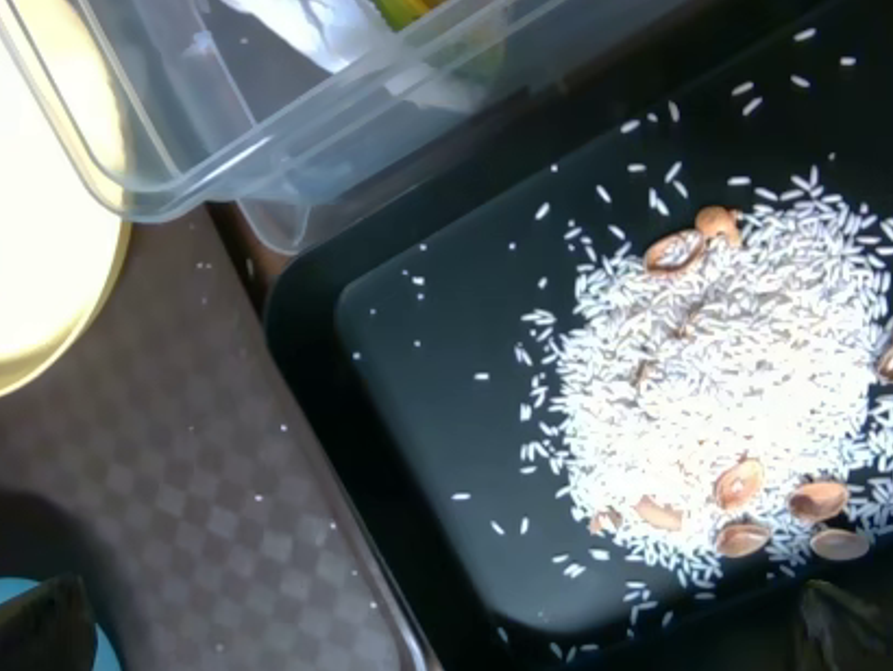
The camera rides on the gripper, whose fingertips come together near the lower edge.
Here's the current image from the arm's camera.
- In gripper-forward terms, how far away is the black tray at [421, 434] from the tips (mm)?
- 163 mm from the fingertips.
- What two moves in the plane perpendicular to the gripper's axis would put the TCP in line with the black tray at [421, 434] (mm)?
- It's 5 mm to the left and 57 mm down in the gripper's frame.
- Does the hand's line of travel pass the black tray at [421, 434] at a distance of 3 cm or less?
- no
